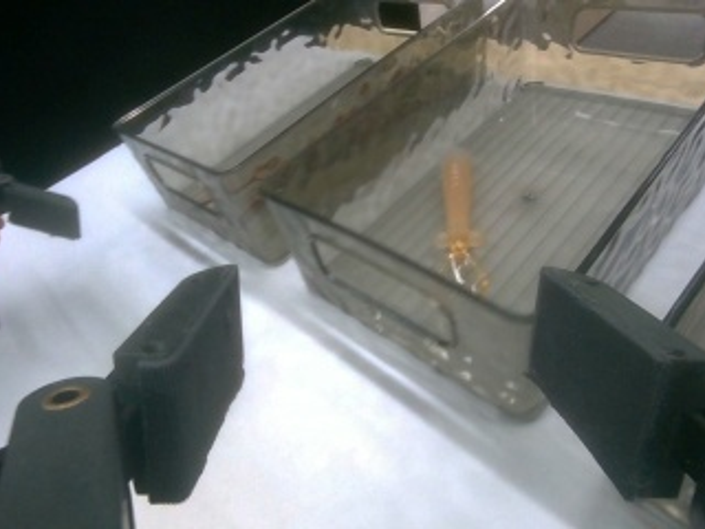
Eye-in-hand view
<question>delta depth the surface at (100, 320) vs the surface at (426, 470), in centimetres?</question>
<answer>About 11.4 cm further away.</answer>
<question>What's the camera depth reading for the short orange stick at (457, 208), in centimetres?</question>
<answer>It's roughly 28.8 cm from the lens.</answer>
<question>So how far away from us is the surface at (415, 173) in this picture, in centimetres?</question>
<answer>About 33.2 cm.</answer>
<question>How far back from the lens is the surface at (573, 208), in centimetres?</question>
<answer>28.4 cm.</answer>
<question>For this photo, is the surface at (633, 486) or the surface at (472, 347) closer to the camera?</question>
<answer>I'd say the surface at (633, 486).</answer>
<question>What is the distance between the camera and the surface at (501, 298), in centimetres?</question>
<answer>About 25.2 cm.</answer>
